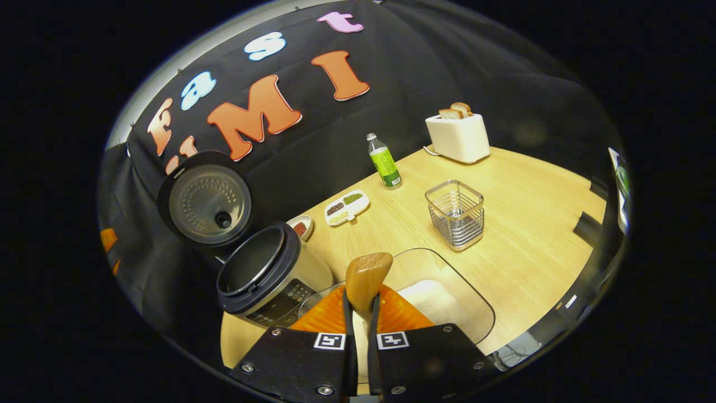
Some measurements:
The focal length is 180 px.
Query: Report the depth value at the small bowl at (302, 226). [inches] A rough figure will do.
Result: 25 inches.
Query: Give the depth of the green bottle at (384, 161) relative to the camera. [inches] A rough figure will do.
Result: 21 inches.
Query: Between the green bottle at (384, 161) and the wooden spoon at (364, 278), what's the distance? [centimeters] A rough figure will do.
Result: 47 centimeters.
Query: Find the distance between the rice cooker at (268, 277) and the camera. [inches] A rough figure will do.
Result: 7 inches.
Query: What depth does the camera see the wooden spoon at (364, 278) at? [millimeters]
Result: 101 millimeters.
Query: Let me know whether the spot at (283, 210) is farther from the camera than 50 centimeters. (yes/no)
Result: Yes.
